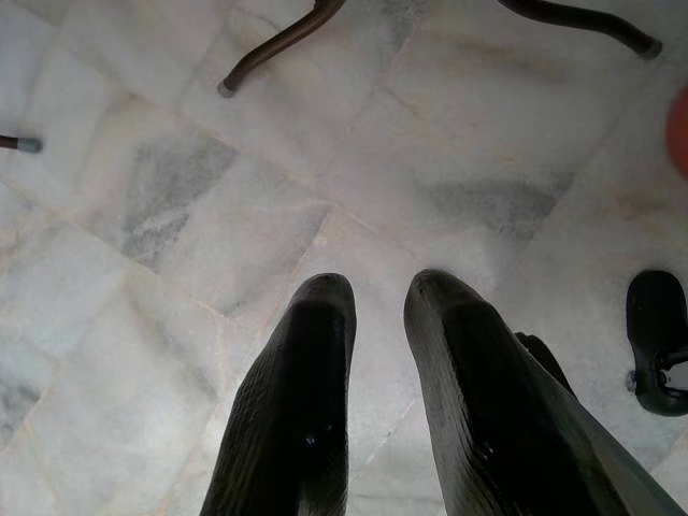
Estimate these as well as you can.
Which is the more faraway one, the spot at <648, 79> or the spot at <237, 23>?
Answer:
The spot at <237, 23>.
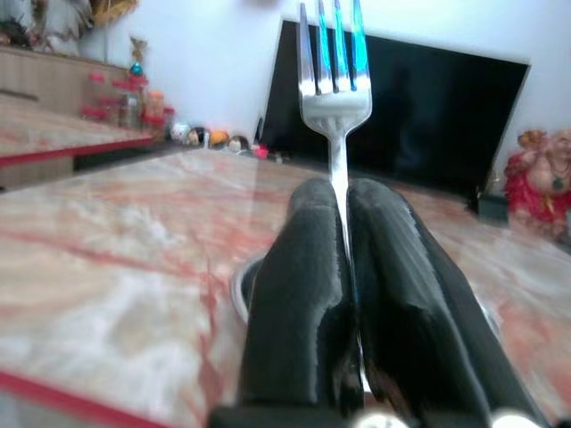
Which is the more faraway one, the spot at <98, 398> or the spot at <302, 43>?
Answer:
The spot at <98, 398>.
